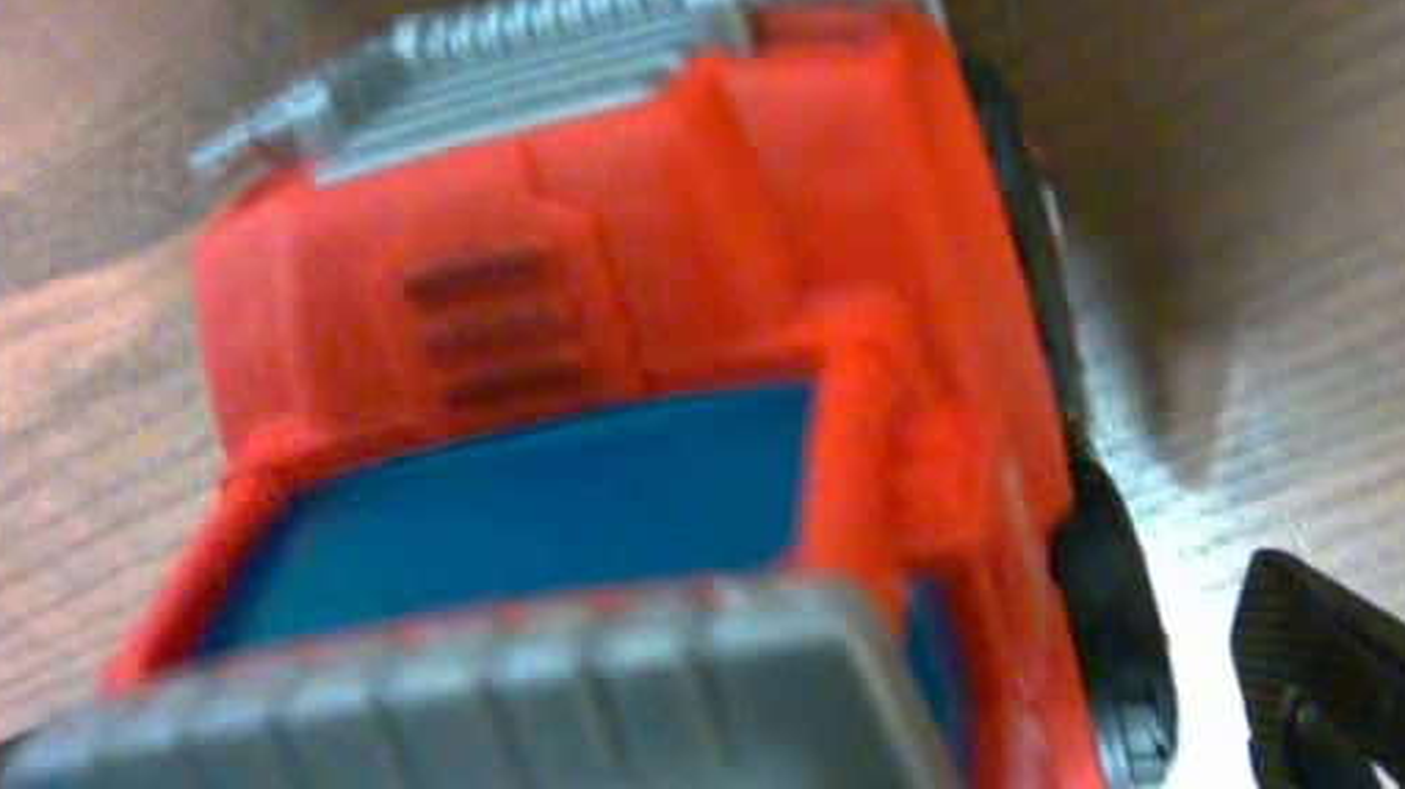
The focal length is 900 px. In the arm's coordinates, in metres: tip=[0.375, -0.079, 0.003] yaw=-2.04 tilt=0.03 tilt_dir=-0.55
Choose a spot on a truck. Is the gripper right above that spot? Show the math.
Truck: at (629, 377)
Where the gripper would land: (837, 517)
Gap right in the picture ≈ -0.014 m
Gap up in the picture ≈ 0.040 m
Picture right, in the arm's axes = (cos(yaw), sin(yaw)) = (cos(-2.04), sin(-2.04)) = (-0.452, -0.892)
Picture up, in the arm's axes = (-sin(yaw), cos(yaw)) = (0.892, -0.452)
Move = gap right × picture right + gap up × picture up = -0.014 × (-0.452, -0.892) + 0.040 × (0.892, -0.452) = (0.042, -0.006) m
Goal = tip + move = (0.375, -0.079) + (0.042, -0.006) = (0.417, -0.085) m
Length of the move = √(0.042² + (-0.006)²) = 0.042 m
Lined up (within 0.02 m)? 0.042 ≥ 0.02, so no
